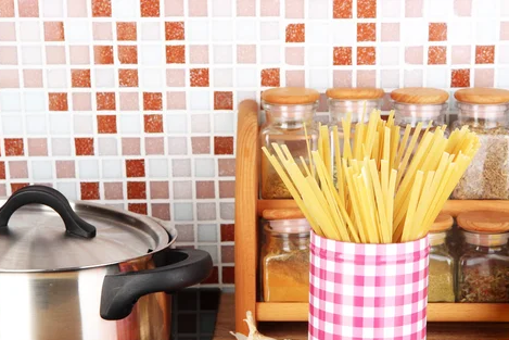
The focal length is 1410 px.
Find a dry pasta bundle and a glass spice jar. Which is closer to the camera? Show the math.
Dry pasta bundle: pixel (376, 178), depth ≈ 107.6 cm
Glass spice jar: pixel (287, 131), depth ≈ 135.5 cm
Compare the depths: 107.6 < 135.5
Closer to the camera: dry pasta bundle
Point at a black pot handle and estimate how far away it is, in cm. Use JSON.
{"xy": [42, 200], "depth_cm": 121.0}
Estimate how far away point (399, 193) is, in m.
1.111
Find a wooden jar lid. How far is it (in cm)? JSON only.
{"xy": [486, 222], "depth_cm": 129.1}
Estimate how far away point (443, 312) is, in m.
1.313
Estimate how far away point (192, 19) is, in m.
1.418
